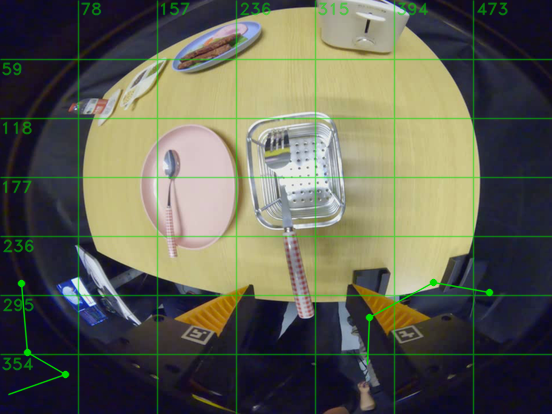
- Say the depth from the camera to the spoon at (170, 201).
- The depth is 27.3 cm.
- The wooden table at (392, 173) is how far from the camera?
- I'd say 20.5 cm.
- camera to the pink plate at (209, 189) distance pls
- Somewhere near 26.7 cm.
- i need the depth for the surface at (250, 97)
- Around 23.0 cm.
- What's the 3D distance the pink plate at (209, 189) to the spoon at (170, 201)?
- It comes to 7.9 cm.
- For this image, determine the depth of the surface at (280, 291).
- Maybe 28.0 cm.
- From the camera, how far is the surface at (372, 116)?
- The camera is 19.7 cm from the surface at (372, 116).
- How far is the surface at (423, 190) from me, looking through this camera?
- The camera is 19.7 cm from the surface at (423, 190).
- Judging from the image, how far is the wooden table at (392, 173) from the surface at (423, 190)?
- Estimated: 5.8 cm.
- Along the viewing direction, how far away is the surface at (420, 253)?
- It's 21.3 cm away.
